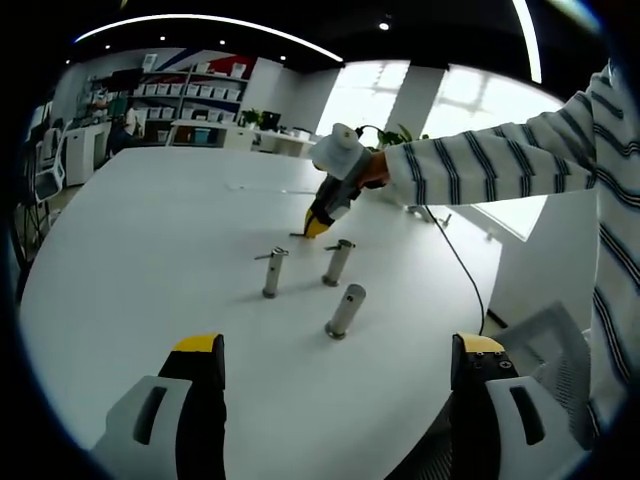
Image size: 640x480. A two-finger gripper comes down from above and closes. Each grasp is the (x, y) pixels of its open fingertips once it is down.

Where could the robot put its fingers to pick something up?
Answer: [[314, 267], [351, 258]]

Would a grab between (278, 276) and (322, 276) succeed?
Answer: No

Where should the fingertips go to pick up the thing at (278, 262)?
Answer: [[252, 274], [296, 271]]

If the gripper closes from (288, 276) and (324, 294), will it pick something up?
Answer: No

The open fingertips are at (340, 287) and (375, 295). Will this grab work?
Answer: No

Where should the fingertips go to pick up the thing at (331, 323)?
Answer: [[327, 301], [365, 319]]

